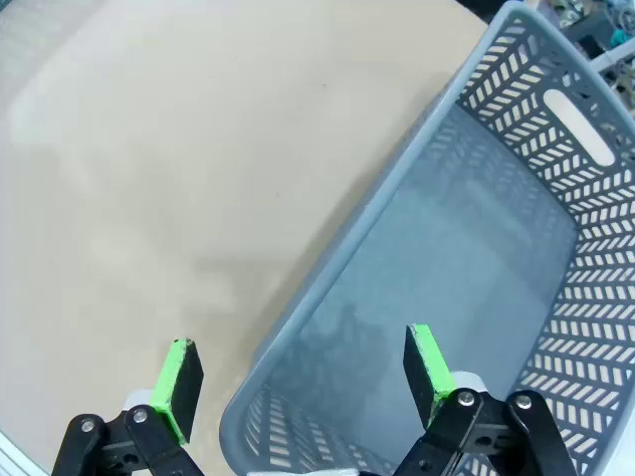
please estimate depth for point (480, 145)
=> Maybe 291mm.
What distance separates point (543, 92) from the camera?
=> 223mm from the camera.
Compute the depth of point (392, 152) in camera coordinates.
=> Around 279mm.
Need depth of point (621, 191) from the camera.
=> It's 233mm away.
